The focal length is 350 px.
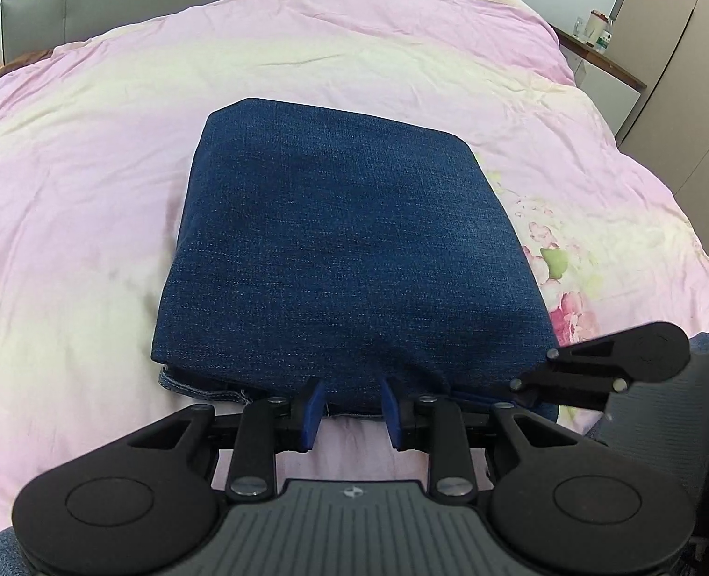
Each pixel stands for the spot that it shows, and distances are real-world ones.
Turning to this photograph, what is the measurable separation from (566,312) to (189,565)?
312 millimetres

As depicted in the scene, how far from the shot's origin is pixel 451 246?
23.1 centimetres

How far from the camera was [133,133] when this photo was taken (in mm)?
320

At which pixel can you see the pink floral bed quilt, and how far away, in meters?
(94,186), 0.270 meters

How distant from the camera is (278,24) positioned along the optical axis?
1.817 feet

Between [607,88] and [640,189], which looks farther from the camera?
[607,88]

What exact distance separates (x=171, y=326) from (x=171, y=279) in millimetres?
31

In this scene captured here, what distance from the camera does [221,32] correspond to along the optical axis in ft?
1.671

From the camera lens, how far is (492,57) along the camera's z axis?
0.663m

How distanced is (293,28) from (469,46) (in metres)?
0.408

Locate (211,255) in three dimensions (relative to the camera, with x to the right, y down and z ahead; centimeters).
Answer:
(-8.5, -2.0, 19.7)

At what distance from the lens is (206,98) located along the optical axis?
1.221 ft

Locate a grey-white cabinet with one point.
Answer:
[669,69]

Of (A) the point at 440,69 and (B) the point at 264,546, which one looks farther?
(A) the point at 440,69

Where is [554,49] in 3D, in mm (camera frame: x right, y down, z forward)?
(597, -723, 734)

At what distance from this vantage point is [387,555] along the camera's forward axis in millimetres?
43

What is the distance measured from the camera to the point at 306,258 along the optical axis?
20.8cm

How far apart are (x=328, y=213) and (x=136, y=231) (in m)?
0.166

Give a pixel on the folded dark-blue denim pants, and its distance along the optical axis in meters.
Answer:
[347, 252], 0.215 meters

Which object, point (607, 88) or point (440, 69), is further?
point (607, 88)
